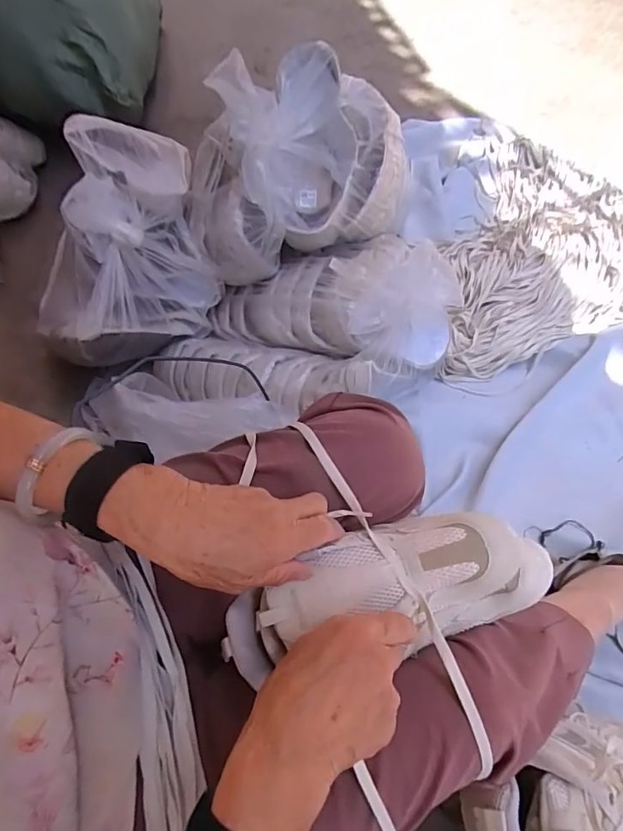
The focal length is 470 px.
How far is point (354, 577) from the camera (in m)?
0.334
